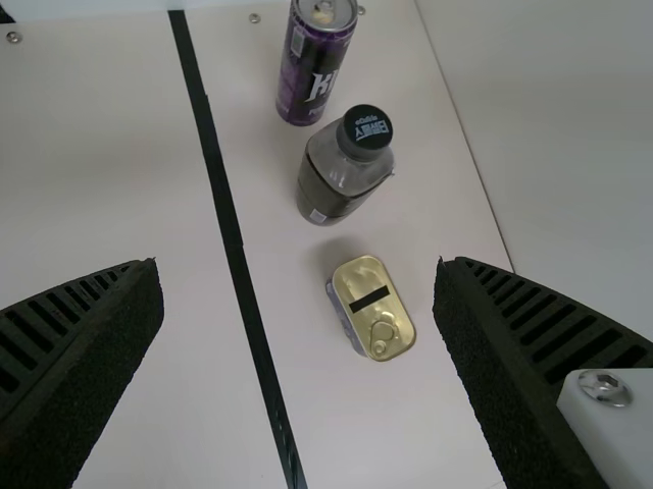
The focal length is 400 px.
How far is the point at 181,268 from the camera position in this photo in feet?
1.32

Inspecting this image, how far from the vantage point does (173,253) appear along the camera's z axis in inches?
15.87

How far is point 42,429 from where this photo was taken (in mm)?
63

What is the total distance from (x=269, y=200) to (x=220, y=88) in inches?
5.68

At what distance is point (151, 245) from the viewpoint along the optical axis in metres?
0.40

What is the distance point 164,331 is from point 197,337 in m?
0.03

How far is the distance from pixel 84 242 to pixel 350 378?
0.30m

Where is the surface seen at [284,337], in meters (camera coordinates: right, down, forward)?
(-0.044, 0.095, 0.407)

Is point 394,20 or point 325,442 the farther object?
point 394,20

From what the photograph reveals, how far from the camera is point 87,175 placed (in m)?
0.40

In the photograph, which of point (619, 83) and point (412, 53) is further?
point (412, 53)

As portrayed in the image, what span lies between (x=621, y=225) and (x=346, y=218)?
0.26 meters

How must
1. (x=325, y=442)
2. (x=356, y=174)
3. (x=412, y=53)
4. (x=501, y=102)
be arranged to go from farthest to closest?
(x=412, y=53), (x=501, y=102), (x=325, y=442), (x=356, y=174)

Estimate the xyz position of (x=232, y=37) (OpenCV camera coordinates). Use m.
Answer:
(-0.113, -0.246, 0.474)

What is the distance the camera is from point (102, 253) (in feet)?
1.28

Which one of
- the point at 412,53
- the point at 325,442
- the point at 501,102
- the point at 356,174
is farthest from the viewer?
the point at 412,53

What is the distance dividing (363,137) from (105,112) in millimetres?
299

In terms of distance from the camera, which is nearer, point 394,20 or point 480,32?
point 480,32

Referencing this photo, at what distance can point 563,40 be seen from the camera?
361 mm

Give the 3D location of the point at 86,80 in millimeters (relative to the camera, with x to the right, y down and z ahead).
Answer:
(-258, -175, 425)

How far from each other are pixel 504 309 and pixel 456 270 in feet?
0.06

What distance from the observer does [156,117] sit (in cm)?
43.2

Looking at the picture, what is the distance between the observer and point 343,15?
1.082ft
